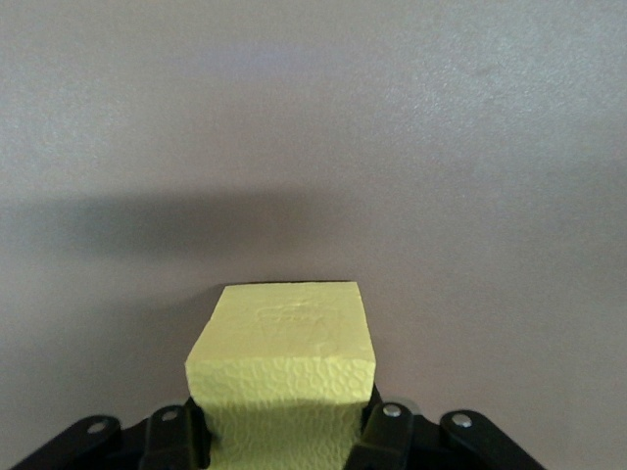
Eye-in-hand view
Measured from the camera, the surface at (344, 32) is 157 millimeters away.
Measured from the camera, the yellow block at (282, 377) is 110 millimeters away.
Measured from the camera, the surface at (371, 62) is 159 millimeters away.
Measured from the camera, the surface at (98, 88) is 167 millimeters away.
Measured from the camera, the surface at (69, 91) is 167 millimeters away.
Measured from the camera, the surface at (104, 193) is 177 millimeters away.
